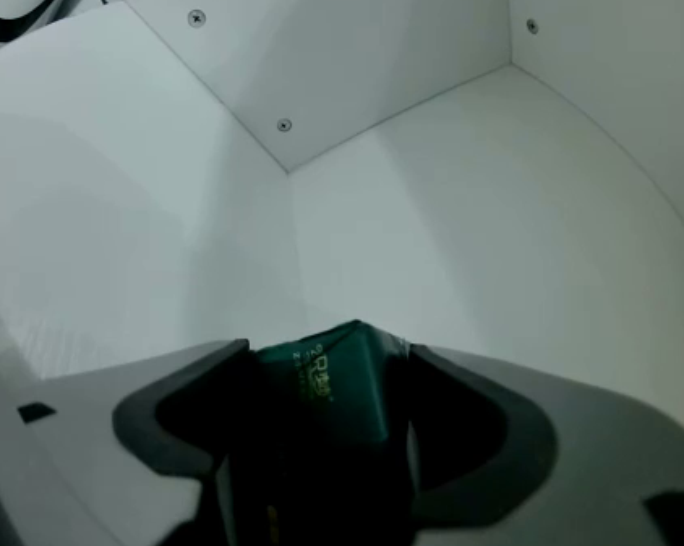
The surface at (443,198) has a depth from the camera of one hundred seventy-two millimetres.
The surface at (104,222) is at a depth of seventy-nine millimetres.
Seen from the camera, the surface at (334,206) lies at a depth of two hundred twenty-two millimetres.
The surface at (255,227) is at a depth of one hundred eighty-five millimetres.
The vector from the surface at (255,227) to the surface at (443,198) has a length of one hundred forty-eight millimetres.
